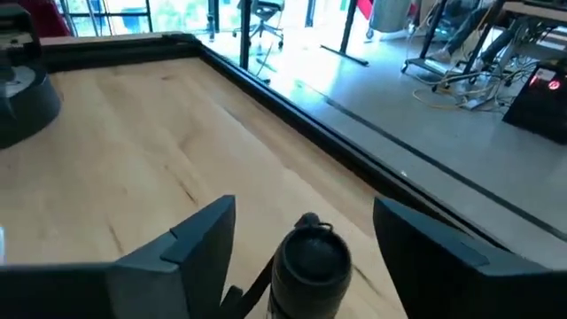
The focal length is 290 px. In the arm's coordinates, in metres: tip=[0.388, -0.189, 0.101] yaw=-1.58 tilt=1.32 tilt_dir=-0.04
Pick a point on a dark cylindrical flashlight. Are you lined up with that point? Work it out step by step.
Dark cylindrical flashlight: pixel (309, 265)
Where the gripper would land if it went straight down: (308, 218)
Gap right in the picture ≈ -0.001 m
Gap up in the picture ≈ -0.018 m
Picture right, in the arm's axes = (cos(yaw), sin(yaw)) = (cos(-1.58), sin(-1.58)) = (-0.009, -1.000)
Picture up, in the arm's axes = (-sin(yaw), cos(yaw)) = (1.000, -0.009)
Move = gap right × picture right + gap up × picture up = -0.001 × (-0.009, -1.000) + (-0.018) × (1.000, -0.009) = (-0.018, 0.001) m
Goal = tip + move = (0.388, -0.189) + (-0.018, 0.001) = (0.370, -0.188) m
Length of the move = √((-0.018)² + 0.001²) = 0.018 m
Lined up (within 0.02 m)? 0.018 < 0.02, so yes
